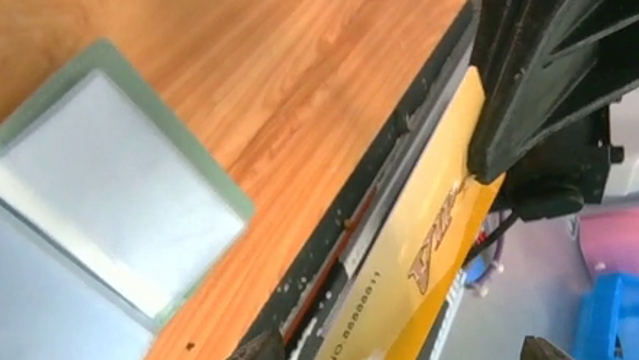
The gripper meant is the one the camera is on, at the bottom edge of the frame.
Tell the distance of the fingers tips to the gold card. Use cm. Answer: 1.1 centimetres
